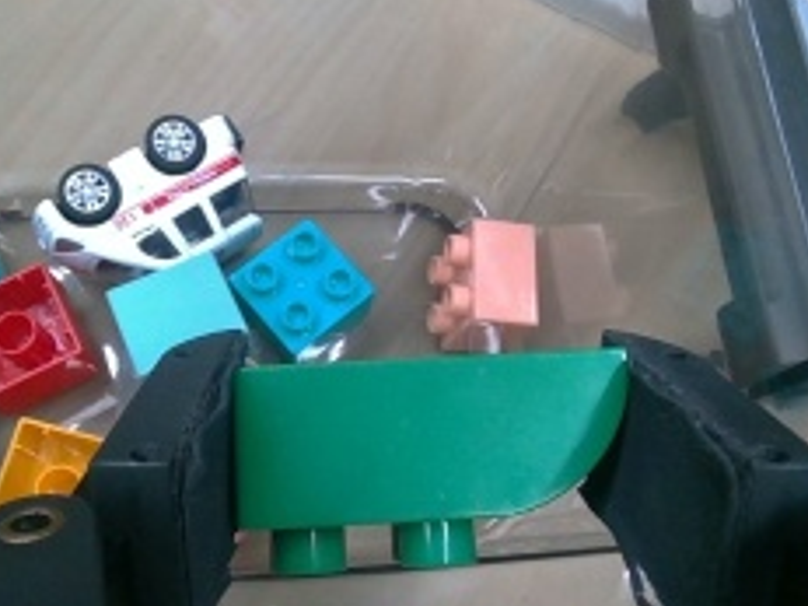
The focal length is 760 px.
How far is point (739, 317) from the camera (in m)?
0.137
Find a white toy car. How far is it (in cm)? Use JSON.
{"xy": [141, 211], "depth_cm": 21.1}
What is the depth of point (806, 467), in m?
0.071
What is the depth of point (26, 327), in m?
0.220
